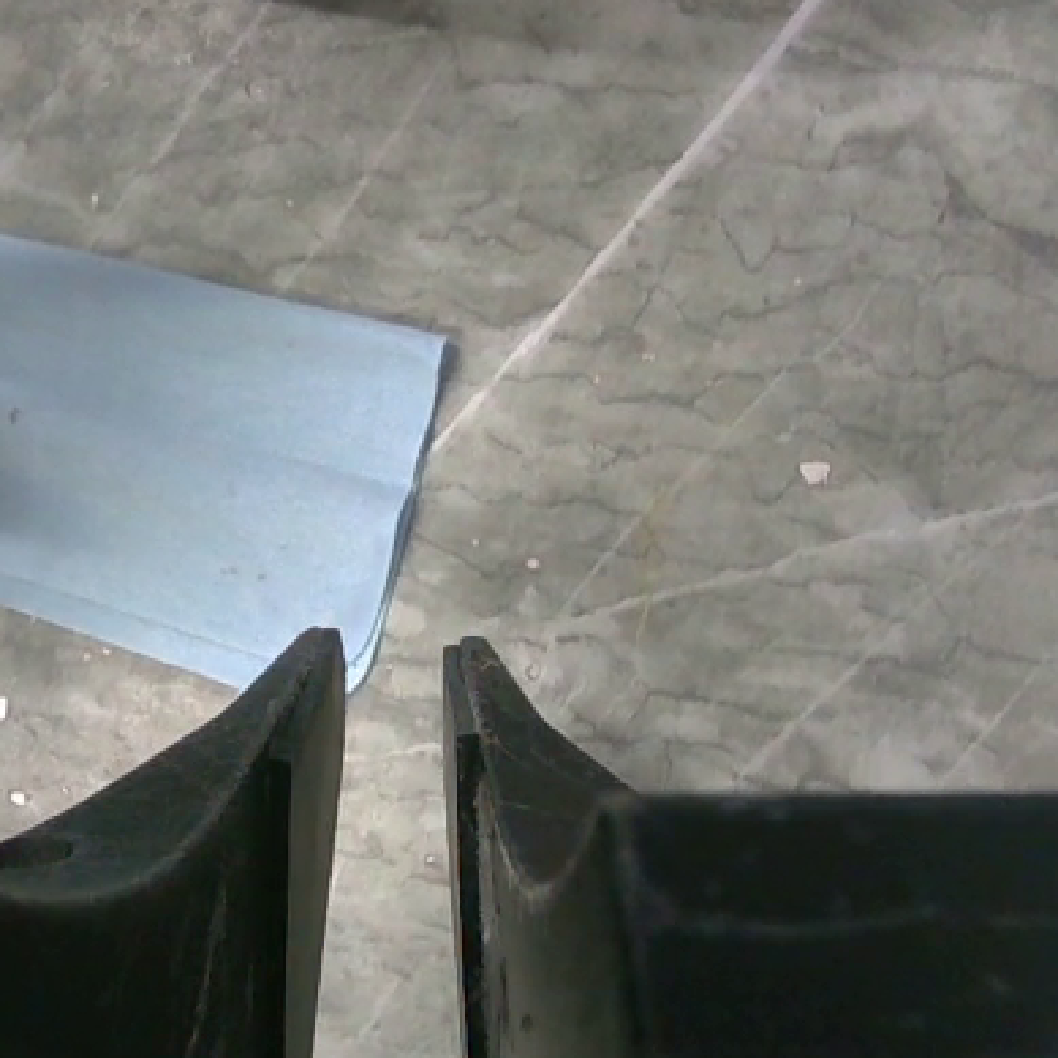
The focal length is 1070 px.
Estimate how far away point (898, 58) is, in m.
0.166
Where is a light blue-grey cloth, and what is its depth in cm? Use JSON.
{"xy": [156, 463], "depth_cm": 19.4}
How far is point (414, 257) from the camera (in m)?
0.184
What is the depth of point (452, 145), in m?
0.181
